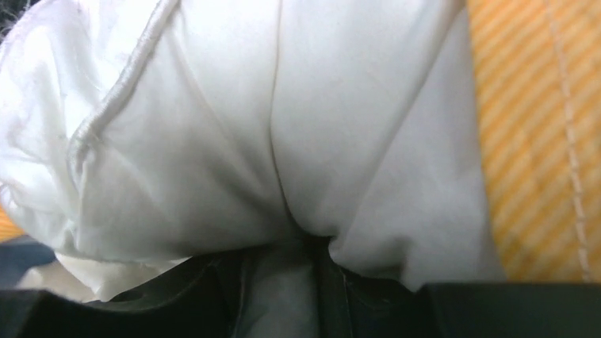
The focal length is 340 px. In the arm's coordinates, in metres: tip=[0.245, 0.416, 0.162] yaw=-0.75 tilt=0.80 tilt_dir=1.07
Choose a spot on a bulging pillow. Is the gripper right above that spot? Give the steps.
Bulging pillow: at (193, 127)
Where the gripper would land: (279, 234)
Offset right in the image ≈ -0.011 m
Offset up in the image ≈ 0.041 m
Image right, in the arm's axes = (cos(yaw), sin(yaw)) = (cos(-0.75), sin(-0.75)) = (0.732, -0.682)
Image up, in the arm's axes = (-sin(yaw), cos(yaw)) = (0.682, 0.732)
Move = offset right × image right + offset up × image up = -0.011 × (0.732, -0.682) + 0.041 × (0.682, 0.732) = (0.020, 0.038) m
New position = tip + move = (0.245, 0.416) + (0.020, 0.038) = (0.265, 0.454) m
Length of the move = √(0.020² + 0.038²) = 0.043 m
Lined up (within 0.02 m)? 0.043 ≥ 0.02, so no
